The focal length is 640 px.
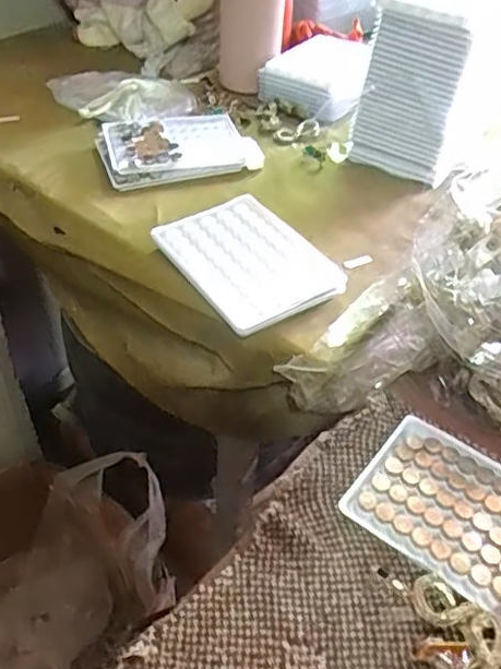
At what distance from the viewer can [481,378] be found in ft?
1.407

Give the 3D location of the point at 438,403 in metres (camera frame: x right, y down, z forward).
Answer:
(0.135, 0.049, 0.476)

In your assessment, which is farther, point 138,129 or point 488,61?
point 488,61

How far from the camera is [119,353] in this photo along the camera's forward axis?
0.656m

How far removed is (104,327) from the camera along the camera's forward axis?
646 mm

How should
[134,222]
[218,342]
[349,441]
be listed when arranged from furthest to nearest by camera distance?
[134,222] → [218,342] → [349,441]

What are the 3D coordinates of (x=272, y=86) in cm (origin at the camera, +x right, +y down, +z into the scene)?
(2.5, -28.3, 72.2)

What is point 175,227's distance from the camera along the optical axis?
1.708 ft

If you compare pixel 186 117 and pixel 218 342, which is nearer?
pixel 218 342

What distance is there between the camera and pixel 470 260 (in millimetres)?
441

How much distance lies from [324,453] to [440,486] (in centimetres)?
7.3

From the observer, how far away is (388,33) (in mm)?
584

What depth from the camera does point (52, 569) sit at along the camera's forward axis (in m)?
0.974

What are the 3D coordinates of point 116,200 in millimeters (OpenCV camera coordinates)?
(-122, -122, 575)

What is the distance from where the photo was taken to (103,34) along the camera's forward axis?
2.904 feet

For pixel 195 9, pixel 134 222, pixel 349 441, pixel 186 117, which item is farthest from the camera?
pixel 195 9

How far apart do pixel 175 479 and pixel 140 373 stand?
0.297 m

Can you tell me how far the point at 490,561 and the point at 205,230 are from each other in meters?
0.304

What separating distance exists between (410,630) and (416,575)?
1.21 inches

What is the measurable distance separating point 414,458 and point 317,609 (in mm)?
116

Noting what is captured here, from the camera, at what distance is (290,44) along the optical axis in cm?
81.3

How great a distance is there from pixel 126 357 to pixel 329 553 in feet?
1.105

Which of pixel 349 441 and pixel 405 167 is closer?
pixel 349 441
